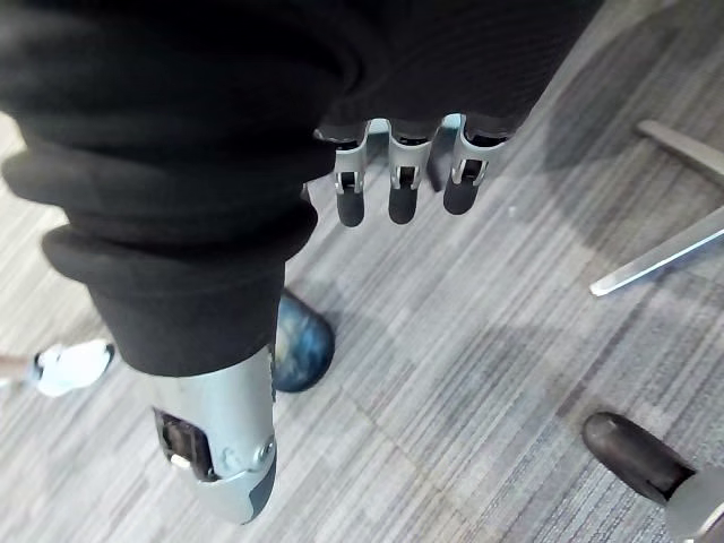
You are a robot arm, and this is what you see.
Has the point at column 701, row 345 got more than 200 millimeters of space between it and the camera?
yes
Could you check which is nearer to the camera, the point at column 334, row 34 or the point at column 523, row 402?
the point at column 334, row 34
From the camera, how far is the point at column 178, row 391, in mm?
107 millimeters
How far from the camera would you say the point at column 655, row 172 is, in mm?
552 millimeters
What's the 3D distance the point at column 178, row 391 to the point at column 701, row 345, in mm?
633 millimeters
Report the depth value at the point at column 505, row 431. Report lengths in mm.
501 millimeters
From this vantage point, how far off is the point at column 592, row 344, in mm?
502 millimeters
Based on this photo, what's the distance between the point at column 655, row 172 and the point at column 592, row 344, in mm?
310 millimeters
